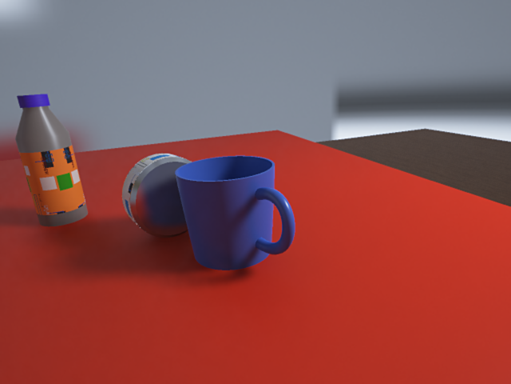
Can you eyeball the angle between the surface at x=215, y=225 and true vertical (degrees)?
5
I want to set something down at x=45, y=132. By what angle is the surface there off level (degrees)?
64
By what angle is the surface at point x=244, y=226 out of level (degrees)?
85
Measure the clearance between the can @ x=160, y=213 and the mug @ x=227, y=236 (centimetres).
2.0
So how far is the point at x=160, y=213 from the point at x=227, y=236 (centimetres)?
9.7
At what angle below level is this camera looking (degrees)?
19
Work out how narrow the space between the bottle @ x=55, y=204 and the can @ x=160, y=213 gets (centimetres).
10.6
